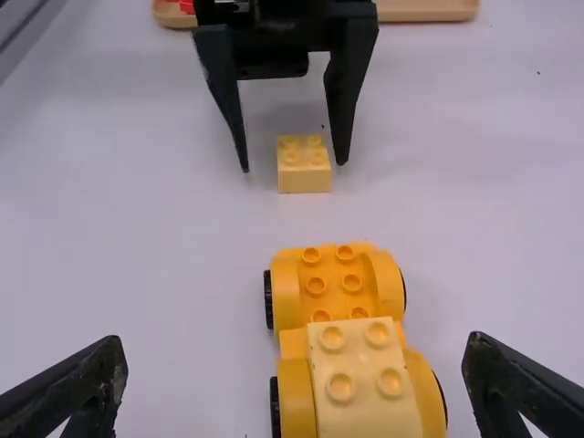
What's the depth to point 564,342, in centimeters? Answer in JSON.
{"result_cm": 16.4}
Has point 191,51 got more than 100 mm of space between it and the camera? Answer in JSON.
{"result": true}
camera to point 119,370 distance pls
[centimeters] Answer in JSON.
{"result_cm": 9.2}
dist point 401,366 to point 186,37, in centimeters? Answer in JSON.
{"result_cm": 38.0}
